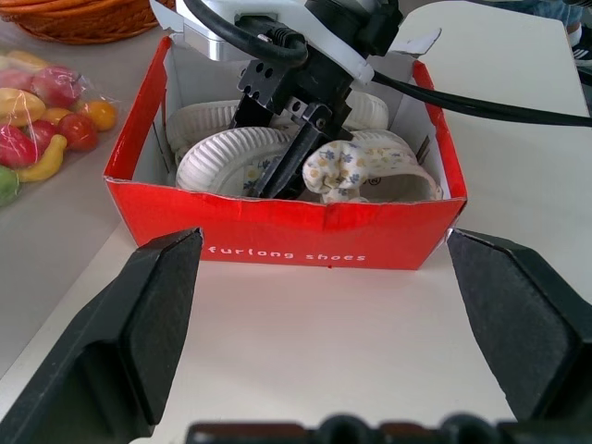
1. What's the distance to the ribbed sole seen at <229, 156> from the camera position (millimeters)? Use a full sentence.
Measured from the camera, the ribbed sole seen at <229, 156> is 223 mm away.
2. I'd like the distance from the camera to point <276, 364>. Measure in millimeters. Use a full sentence.
Point <276, 364> appears at a camera distance of 213 mm.
3. Which of these two is further from the camera: point <194, 209>, point <284, 291>? Use a full sentence.
In terms of distance to the camera, between point <194, 209> and point <284, 291> the larger belongs to point <284, 291>.
4. is point <248, 303> closer than 360 mm to the camera
Write 1 for yes and 0 for no.
1
5. Can you tell me whether point <273, 85> or point <112, 314> is closer to the camera? Use a full sentence.
In the comparison between point <273, 85> and point <112, 314>, the closer to the camera is point <112, 314>.
6. Distance from the ribbed sole seen at <229, 156> to point <273, 85> (millimeters)? Use a full sentence.
The actual distance between point <273, 85> and the ribbed sole seen at <229, 156> is close to 53 mm.
7. Point <19, 129> — depth (millimeters)? Use a full sentence.
As far as I can tell, point <19, 129> is 263 mm from the camera.
